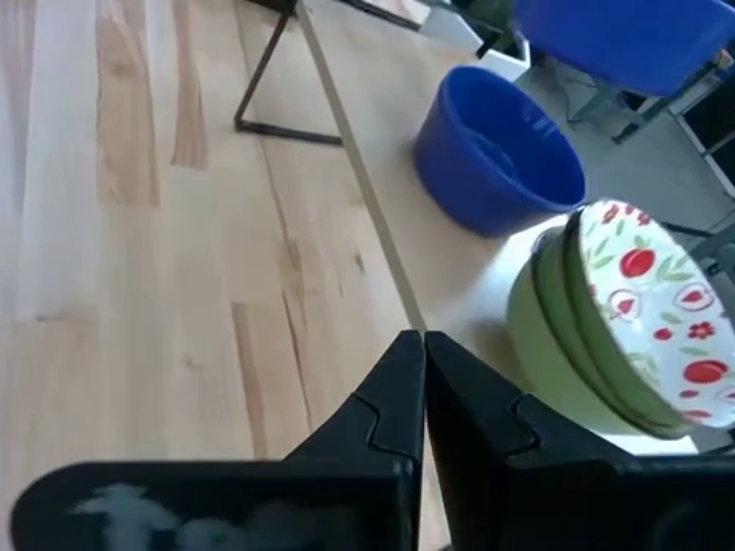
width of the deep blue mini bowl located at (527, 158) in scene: 4 in
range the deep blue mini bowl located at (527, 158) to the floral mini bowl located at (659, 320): 6 in
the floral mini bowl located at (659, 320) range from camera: 11 in
